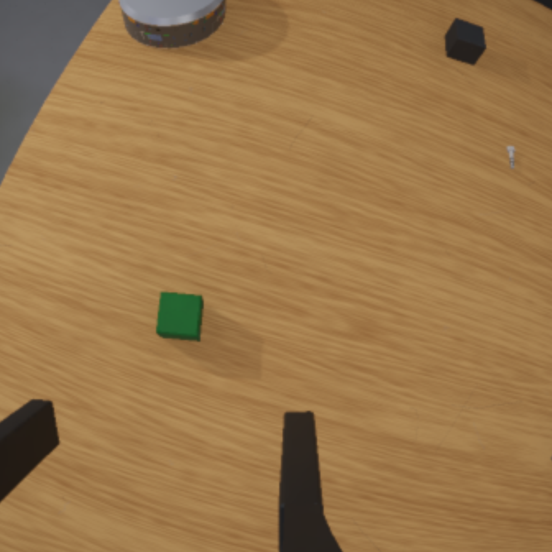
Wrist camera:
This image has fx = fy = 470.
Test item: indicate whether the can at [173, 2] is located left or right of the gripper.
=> left
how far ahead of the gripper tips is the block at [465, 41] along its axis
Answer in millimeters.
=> approximately 249 millimeters
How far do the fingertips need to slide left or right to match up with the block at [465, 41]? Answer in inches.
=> 7.1 inches right
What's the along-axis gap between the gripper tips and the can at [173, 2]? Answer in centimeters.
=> approximately 20.8 centimeters
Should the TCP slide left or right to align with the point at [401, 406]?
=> right
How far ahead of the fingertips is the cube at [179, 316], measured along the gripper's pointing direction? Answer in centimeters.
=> approximately 13.8 centimeters
